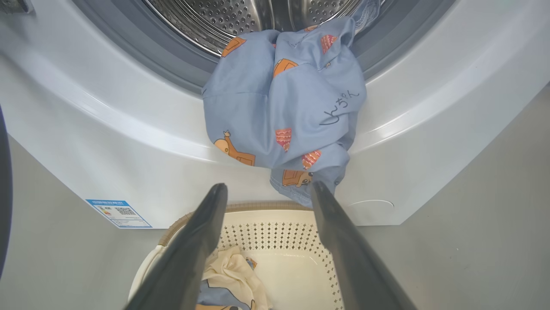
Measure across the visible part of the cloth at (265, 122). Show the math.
Actual size ≈ 13.8 cm
Edges: (207, 132), (361, 106)
Apparent size = √((361 - 207)² + (132 - 106)²) = 156 px
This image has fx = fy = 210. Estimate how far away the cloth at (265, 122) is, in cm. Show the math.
Depth = focal length · actual size / apparent size = 210 · 13.8 / 156 = 18.6 cm
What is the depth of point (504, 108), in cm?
22.1
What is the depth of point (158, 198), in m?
0.322
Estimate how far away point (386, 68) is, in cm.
20.7
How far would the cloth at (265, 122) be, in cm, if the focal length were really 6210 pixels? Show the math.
Depth = focal length · actual size / apparent size = 6210 · 13.8 / 156 = 549.3 cm
